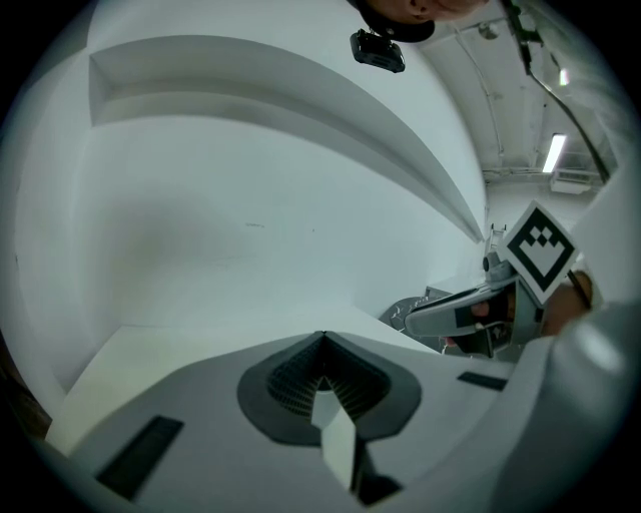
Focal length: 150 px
Query: Compute the depth of the spot at pixel [317, 118] in camera coordinates. (in mm) A rough figure will do.
Result: 382
Query: What's the camera's distance to the spot at pixel [331, 214] in mm? A rough figure will do.
Result: 473
Query: I'd like to know how much farther the spot at pixel [329, 252] is than the spot at pixel [275, 141] from where the camera is. (in mm) A rough figure will do.
Result: 152
